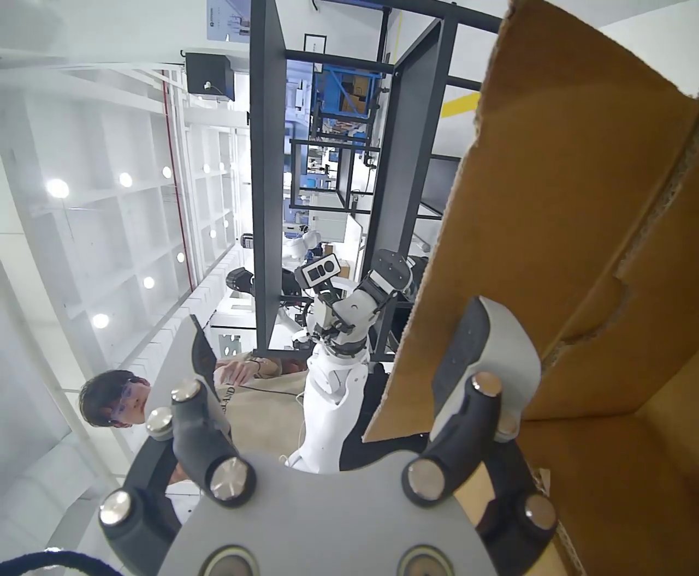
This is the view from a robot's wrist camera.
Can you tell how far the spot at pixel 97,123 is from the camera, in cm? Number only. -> 307
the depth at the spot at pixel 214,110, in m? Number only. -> 3.88
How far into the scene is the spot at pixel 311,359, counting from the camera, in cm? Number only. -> 47
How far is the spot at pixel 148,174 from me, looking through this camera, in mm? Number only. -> 3948
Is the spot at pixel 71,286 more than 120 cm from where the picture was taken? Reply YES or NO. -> YES
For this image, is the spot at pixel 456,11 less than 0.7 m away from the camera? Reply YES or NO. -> YES
